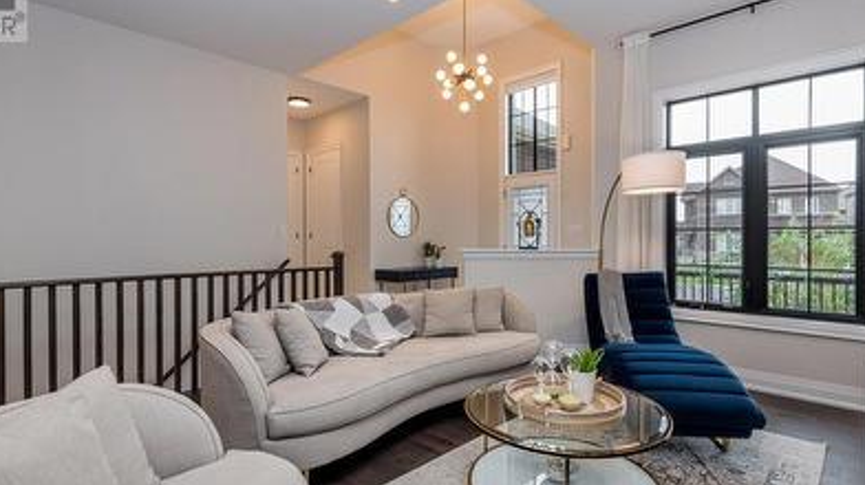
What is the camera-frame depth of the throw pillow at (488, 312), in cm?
367.8
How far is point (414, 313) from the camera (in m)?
3.570
